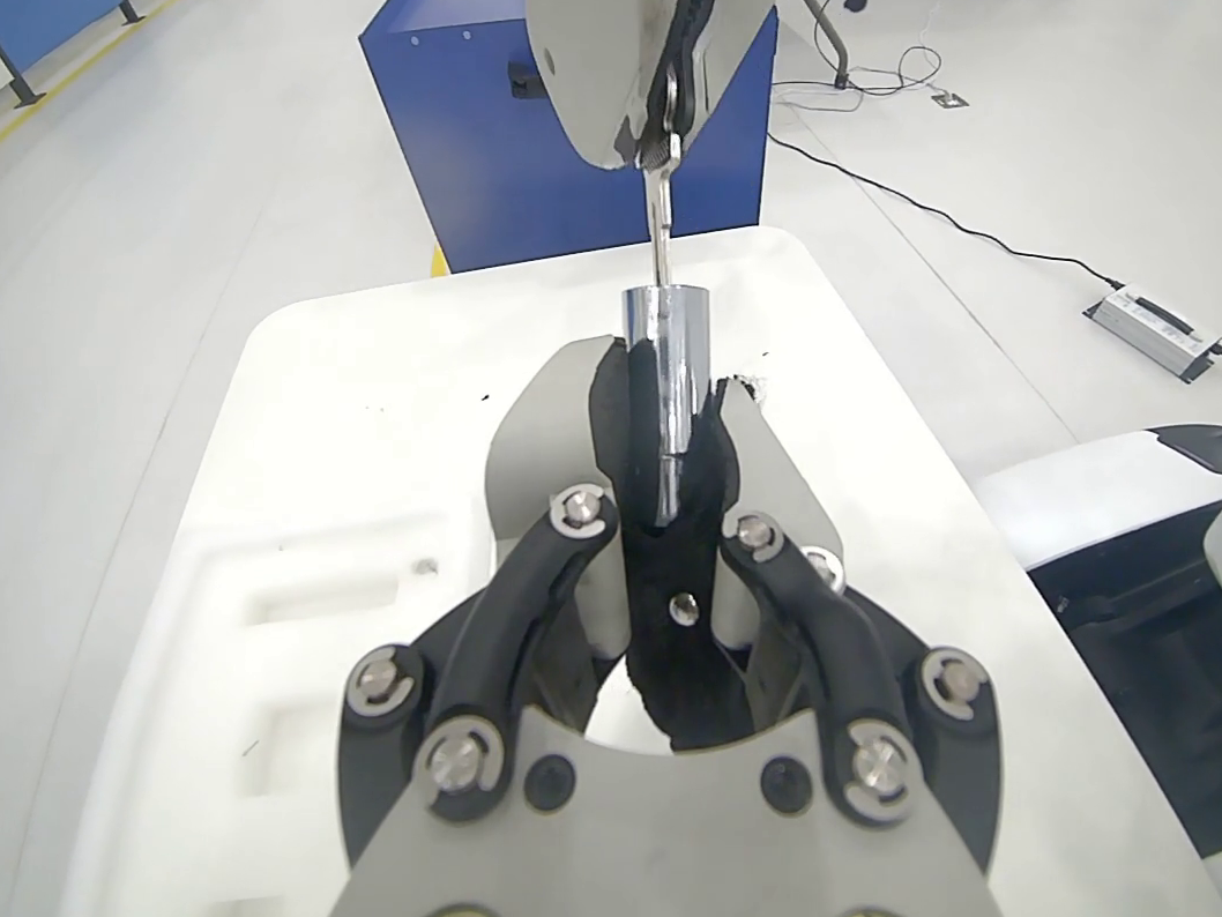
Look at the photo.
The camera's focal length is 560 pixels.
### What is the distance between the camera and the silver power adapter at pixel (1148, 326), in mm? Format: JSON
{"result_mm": 1285}

